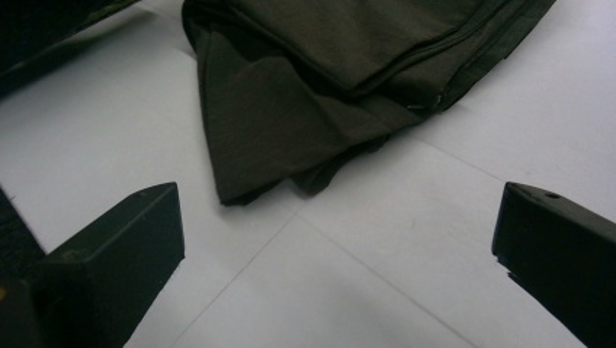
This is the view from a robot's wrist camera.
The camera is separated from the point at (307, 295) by 16 centimeters.
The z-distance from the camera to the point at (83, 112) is 25 centimeters.
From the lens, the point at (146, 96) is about 25 centimeters away.
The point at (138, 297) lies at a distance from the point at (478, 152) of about 20 centimeters.
